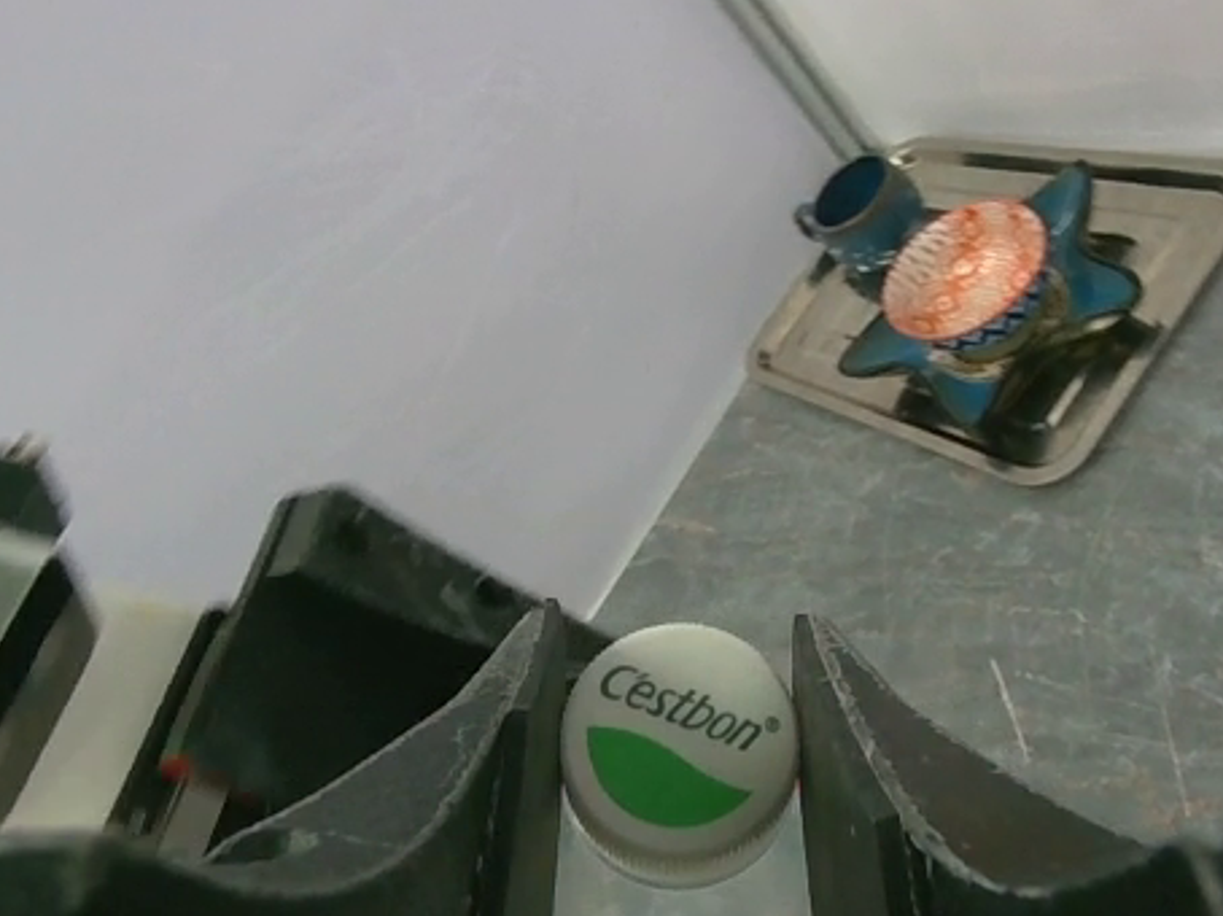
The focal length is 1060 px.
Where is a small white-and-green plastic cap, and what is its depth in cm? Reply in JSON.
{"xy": [680, 720], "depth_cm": 13.2}
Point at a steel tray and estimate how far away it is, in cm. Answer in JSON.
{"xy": [1170, 214], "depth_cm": 70.5}
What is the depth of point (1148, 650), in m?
0.568
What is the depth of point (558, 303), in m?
0.865
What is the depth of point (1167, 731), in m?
0.541
